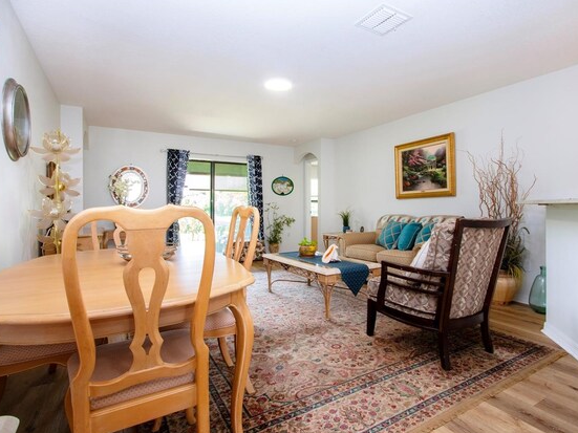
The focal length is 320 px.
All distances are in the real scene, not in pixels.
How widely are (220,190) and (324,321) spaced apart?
4.04 meters

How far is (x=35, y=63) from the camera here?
2938mm

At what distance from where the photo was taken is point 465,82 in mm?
3408

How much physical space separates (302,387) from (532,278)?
293 cm

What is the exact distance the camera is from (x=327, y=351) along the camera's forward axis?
2283 mm

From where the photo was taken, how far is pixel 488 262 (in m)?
2.13

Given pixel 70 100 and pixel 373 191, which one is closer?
pixel 70 100

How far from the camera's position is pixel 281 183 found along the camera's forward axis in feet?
22.1

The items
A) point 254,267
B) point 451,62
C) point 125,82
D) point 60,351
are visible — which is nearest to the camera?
point 60,351

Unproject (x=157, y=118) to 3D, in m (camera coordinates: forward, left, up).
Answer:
(4.87, 1.94, 1.45)

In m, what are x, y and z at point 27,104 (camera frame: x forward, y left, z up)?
(2.61, 2.04, 0.88)

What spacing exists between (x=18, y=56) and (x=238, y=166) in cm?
413

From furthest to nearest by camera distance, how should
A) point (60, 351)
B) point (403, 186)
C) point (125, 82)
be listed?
point (403, 186), point (125, 82), point (60, 351)

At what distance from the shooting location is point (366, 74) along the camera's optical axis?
10.6ft

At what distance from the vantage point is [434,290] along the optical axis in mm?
2042

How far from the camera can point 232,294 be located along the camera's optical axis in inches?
51.5

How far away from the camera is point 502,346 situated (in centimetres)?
229

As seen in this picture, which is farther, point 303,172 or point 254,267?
point 303,172

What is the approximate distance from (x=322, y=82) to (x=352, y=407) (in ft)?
9.82

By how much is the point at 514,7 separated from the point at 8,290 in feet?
10.4

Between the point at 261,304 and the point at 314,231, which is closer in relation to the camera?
the point at 261,304

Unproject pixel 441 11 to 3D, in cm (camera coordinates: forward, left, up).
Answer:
(217, -106, 142)

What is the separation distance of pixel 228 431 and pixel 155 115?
4.35 metres
